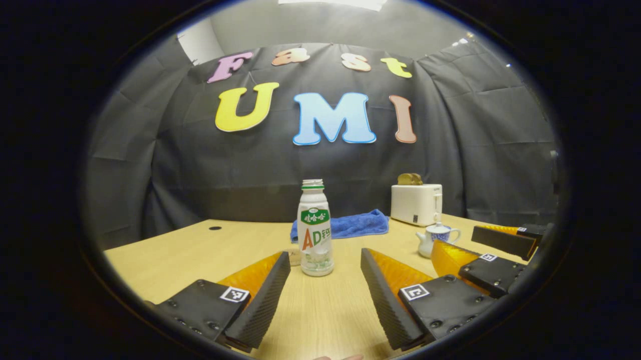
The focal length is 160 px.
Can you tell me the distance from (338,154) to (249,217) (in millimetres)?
527

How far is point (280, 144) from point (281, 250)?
0.487m

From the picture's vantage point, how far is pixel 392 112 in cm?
71.3

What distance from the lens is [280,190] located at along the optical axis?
682 millimetres

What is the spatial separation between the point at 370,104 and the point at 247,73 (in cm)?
74.5

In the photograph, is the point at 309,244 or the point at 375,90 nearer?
the point at 309,244

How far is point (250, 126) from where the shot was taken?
652 mm

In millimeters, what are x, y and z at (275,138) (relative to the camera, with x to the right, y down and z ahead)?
(-212, -221, 665)

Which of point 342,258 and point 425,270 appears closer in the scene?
point 425,270

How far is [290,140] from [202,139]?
49.1 centimetres

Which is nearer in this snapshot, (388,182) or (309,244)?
(309,244)

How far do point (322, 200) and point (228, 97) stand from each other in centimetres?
83.7

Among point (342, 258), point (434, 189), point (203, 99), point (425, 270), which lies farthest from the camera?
point (203, 99)

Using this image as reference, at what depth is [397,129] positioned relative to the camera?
721 millimetres

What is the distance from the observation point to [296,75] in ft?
2.227

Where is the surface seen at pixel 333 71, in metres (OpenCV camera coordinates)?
(0.054, -0.704, 0.693)

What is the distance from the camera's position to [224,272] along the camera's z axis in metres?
0.250

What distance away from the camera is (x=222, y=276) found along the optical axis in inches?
9.12

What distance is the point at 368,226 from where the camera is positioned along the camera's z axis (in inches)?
20.99

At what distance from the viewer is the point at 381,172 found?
2.319ft

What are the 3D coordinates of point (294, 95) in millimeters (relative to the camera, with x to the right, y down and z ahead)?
(-146, -487, 671)

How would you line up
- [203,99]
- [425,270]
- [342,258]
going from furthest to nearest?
[203,99] > [342,258] > [425,270]

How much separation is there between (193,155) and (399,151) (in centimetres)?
106.6
